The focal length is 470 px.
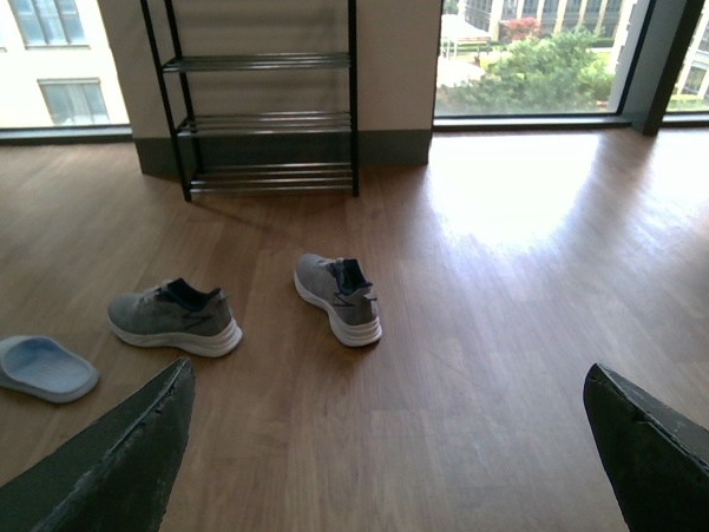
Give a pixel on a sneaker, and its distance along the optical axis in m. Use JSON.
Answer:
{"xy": [337, 295], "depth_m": 0.795}

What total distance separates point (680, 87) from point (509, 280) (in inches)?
58.06

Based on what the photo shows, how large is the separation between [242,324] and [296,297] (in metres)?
0.126

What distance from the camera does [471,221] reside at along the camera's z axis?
1.232 meters

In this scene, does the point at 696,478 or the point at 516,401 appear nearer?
the point at 696,478

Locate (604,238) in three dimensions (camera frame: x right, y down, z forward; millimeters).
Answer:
(614, -66, 1150)

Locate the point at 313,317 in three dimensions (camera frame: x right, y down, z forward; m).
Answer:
(-0.079, 0.099, 0.898)

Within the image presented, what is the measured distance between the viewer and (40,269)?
41.11 inches

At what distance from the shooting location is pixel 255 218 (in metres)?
1.251

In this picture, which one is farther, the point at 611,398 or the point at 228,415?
the point at 228,415

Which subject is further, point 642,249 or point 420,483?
point 642,249

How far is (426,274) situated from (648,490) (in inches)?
37.32

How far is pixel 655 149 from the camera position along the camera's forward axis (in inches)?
66.32

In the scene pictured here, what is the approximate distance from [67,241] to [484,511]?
1.107 meters

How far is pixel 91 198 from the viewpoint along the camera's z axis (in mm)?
1363

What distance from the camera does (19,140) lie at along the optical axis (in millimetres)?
1771

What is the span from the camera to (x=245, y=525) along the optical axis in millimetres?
573

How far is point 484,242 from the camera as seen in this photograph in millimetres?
1143
